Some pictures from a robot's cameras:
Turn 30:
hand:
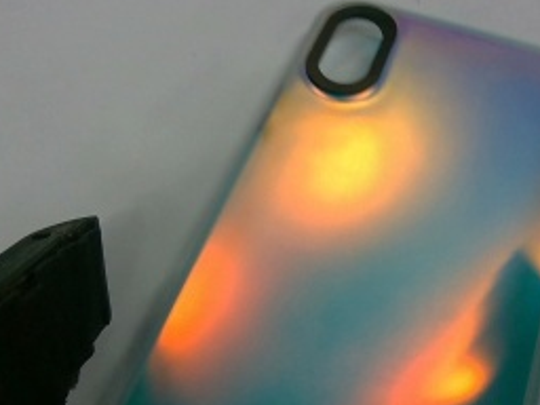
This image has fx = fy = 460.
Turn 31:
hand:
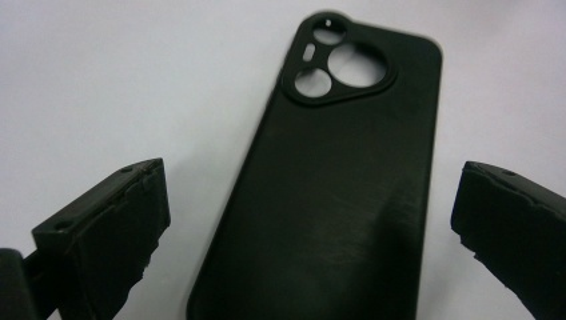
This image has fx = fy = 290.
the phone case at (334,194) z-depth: 11.4 cm
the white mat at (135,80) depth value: 14.9 cm
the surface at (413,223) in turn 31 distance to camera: 11.0 cm
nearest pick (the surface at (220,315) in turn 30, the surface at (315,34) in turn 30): the surface at (220,315) in turn 30
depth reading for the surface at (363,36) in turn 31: 15.0 cm
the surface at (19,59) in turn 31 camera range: 15.5 cm
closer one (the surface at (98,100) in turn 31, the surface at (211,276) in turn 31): the surface at (211,276) in turn 31
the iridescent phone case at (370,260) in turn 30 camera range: 10.1 cm
